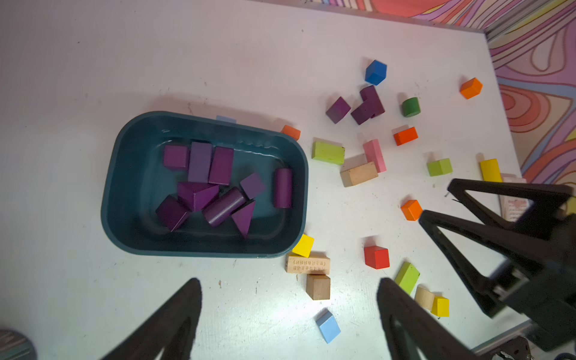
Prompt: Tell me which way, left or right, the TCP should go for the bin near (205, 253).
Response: Left.

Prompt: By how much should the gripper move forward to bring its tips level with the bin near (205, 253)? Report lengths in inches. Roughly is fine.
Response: 5 inches.

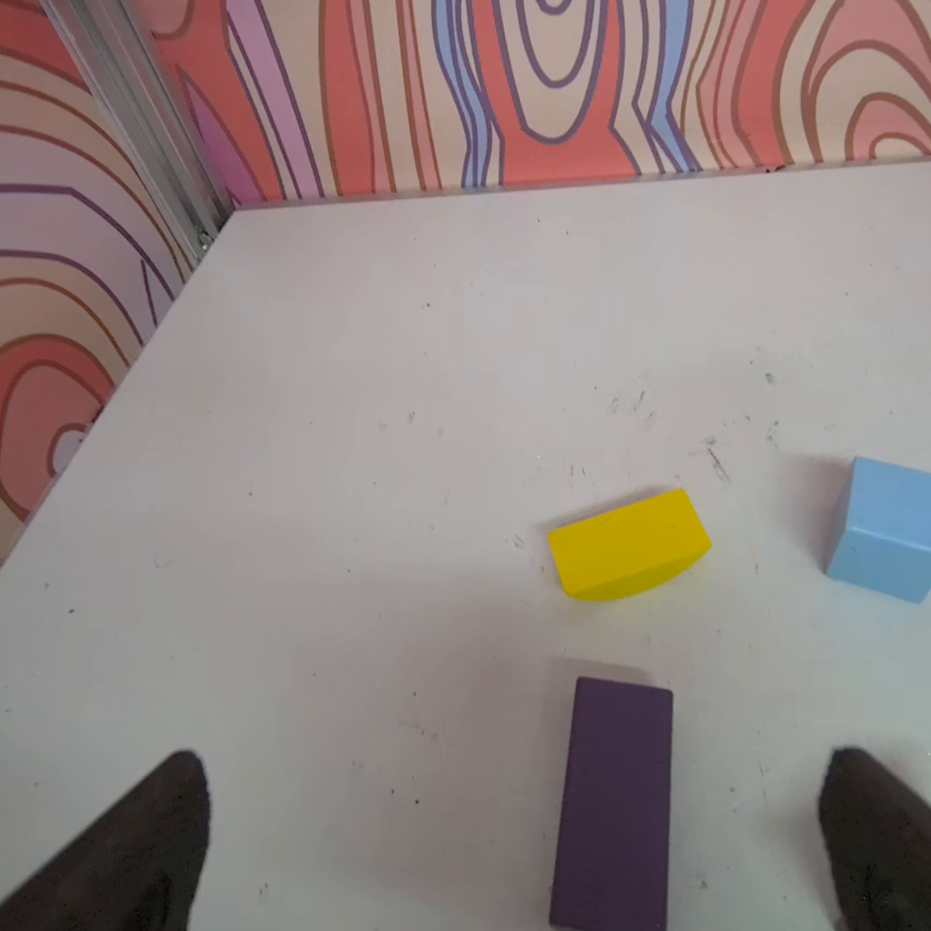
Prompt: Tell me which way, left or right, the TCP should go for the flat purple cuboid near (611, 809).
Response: Right.

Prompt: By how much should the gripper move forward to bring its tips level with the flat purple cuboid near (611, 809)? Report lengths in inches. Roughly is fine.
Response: 2 inches.

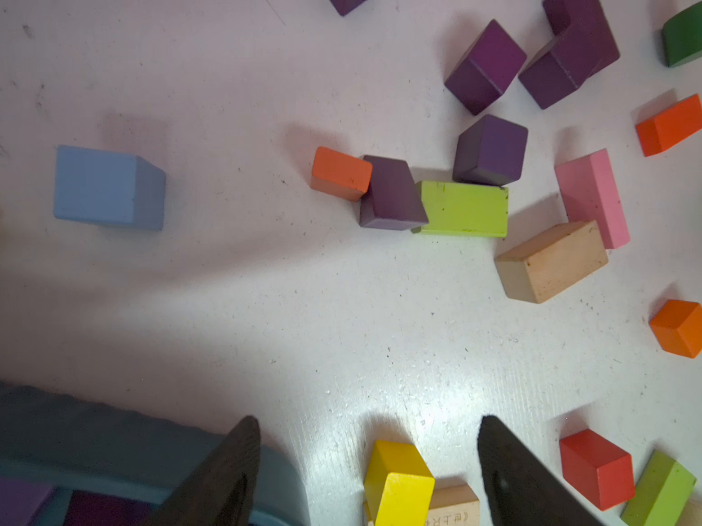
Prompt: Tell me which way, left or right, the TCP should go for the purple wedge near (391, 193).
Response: Right.

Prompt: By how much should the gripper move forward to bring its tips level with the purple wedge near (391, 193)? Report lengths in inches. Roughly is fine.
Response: 4 inches.

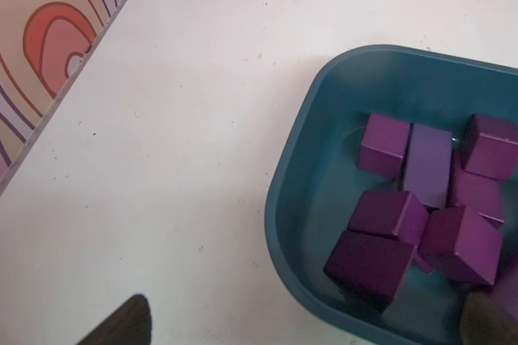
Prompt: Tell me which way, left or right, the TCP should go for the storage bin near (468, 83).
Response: Right.

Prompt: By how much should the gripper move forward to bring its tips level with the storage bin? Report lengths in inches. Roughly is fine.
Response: 6 inches.

